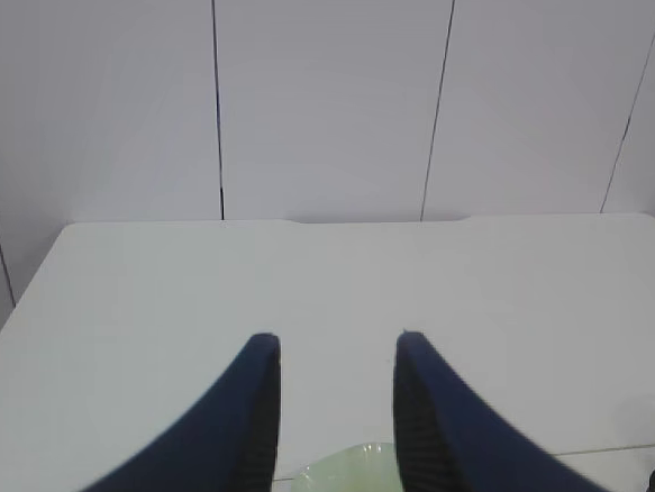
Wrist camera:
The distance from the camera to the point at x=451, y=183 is 100.9 cm.
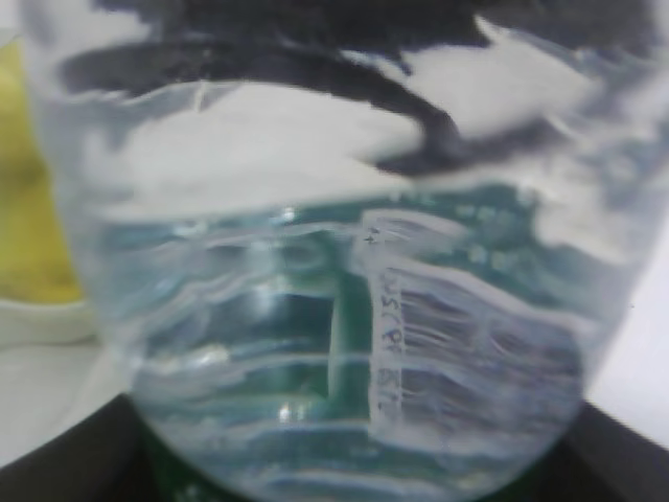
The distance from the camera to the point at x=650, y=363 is 18.8 cm.
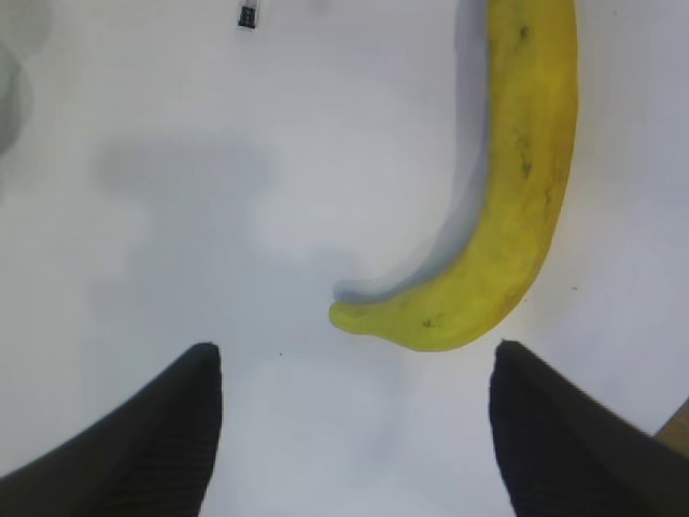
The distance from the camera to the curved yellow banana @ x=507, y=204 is 21.1 cm.
